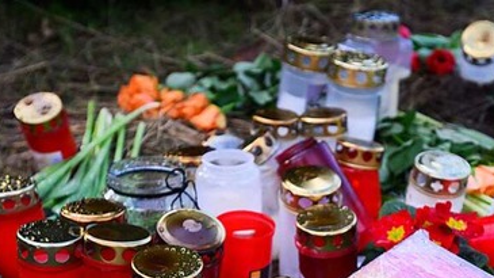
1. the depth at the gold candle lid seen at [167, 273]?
about 1.171 m
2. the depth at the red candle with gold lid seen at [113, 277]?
about 1.223 m
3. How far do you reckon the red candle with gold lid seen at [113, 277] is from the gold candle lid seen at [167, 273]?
about 0.077 m
